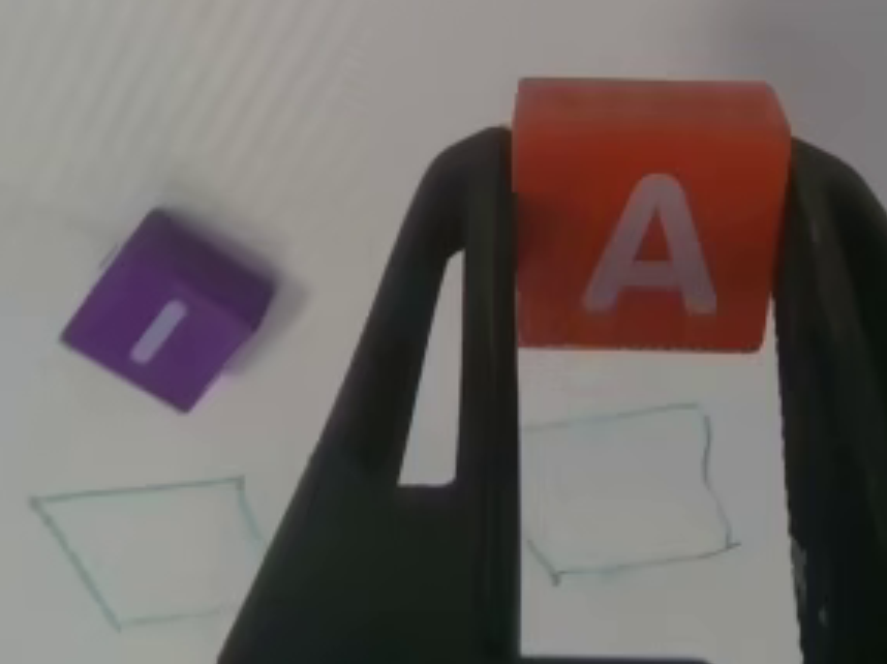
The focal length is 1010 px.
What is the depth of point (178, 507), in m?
0.238
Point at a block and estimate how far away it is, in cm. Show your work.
Location: (646, 224)
Endpoints: (647, 348), (652, 81)
Size in pixels = √((652 - 647)² + (348 - 81)²) = 267 px
True size ≈ 3.2 cm
Depth = focal length · true size / size in pixels = 1010 · 3.2 / 267 = 12.1 cm
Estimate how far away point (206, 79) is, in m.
0.187
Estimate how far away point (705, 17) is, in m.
0.180
